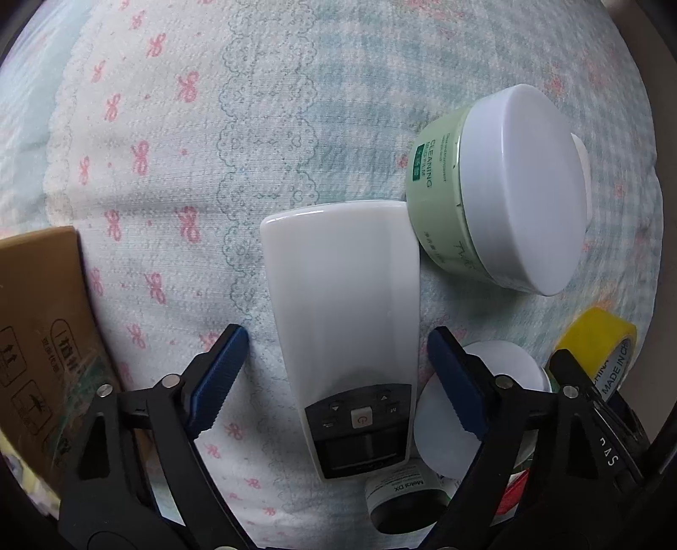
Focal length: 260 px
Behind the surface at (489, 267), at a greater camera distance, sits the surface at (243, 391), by 4.8 centimeters.
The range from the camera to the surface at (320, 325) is 11.0 centimeters.
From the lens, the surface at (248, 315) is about 11.6 centimeters away.
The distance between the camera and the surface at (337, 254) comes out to 10.4 centimeters.
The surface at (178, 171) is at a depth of 9.5 centimeters.
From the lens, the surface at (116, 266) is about 10.2 centimeters away.
